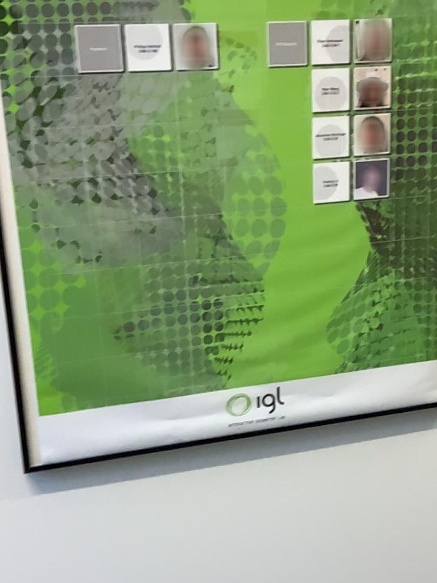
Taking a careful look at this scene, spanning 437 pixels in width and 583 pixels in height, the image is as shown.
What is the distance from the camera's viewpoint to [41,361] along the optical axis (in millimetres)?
1679

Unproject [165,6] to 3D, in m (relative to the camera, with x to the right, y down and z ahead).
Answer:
(-0.09, -0.49, 1.58)

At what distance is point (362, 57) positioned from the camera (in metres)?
1.69

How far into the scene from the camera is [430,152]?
1775 mm

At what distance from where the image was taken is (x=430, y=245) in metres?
1.83

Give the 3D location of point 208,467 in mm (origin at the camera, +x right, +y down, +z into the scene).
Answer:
(-21, 361, 1851)

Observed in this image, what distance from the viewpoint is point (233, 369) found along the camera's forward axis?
1.78 metres

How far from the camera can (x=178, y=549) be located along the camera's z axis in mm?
1878

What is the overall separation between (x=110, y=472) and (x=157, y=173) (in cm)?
59

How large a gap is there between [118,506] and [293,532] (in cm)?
39

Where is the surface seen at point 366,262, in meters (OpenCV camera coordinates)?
(0.30, -0.06, 1.80)

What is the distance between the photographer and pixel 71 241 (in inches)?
64.4

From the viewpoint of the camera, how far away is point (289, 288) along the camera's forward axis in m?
1.77

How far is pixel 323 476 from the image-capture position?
1.93 metres
